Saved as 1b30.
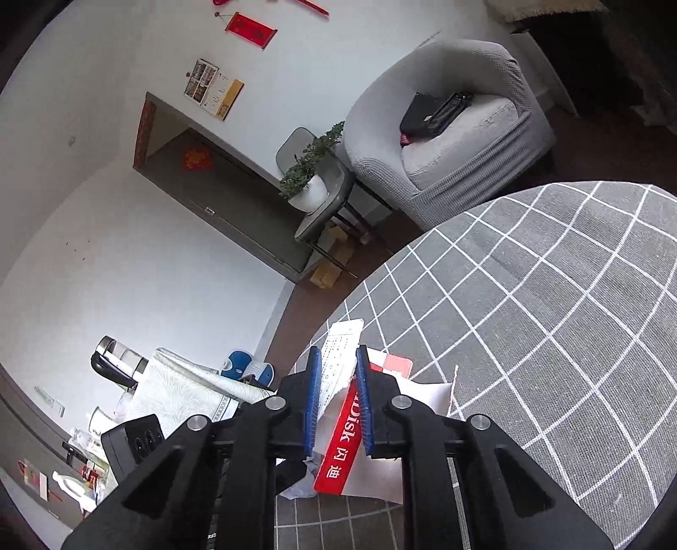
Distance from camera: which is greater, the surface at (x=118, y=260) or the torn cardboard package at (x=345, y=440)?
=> surface at (x=118, y=260)
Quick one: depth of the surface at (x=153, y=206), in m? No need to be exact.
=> 1.8
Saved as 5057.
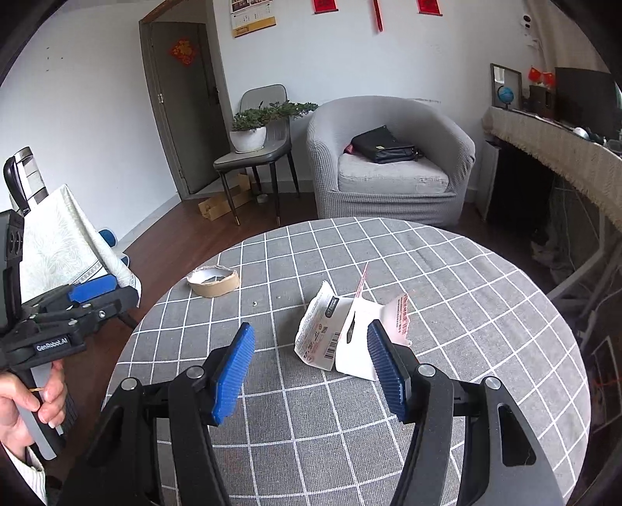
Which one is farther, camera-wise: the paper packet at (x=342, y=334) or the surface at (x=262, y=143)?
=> surface at (x=262, y=143)
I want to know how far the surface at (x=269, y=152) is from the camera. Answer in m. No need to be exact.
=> 1.2
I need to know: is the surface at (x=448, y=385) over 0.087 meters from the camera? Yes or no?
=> no
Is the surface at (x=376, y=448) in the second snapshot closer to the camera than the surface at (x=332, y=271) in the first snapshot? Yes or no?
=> yes
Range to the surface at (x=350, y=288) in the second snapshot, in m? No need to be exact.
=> 0.2
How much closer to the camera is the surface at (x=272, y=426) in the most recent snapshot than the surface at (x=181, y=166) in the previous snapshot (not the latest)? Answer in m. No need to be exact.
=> 1.9
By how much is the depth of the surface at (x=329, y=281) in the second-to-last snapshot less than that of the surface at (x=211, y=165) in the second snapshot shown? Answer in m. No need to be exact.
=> 0.6
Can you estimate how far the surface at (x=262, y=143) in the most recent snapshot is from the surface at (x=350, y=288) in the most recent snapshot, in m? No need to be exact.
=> 1.3
